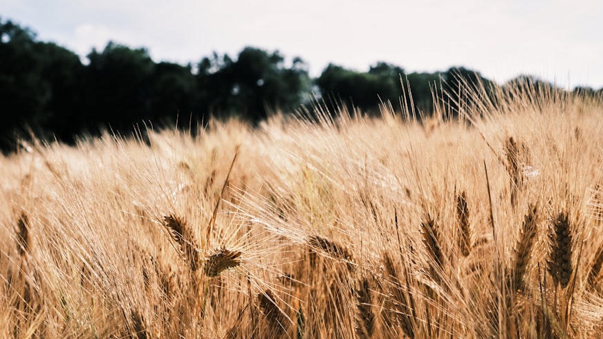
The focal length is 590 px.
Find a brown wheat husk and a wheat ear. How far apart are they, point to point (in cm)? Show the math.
Brown wheat husk: at (561, 250), depth ≈ 54.4 cm
Wheat ear: at (524, 247), depth ≈ 55.1 cm
Offset in the image plane ≈ 3.2 cm
Depth offset = 55.1 − 54.4 = 0.7 cm
Total distance = √(offset in the image plane² + depth offset²) = √(3.2² + 0.7²) = 3.3 cm
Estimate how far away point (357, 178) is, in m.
0.646
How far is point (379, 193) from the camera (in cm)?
62.9
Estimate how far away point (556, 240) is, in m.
0.551
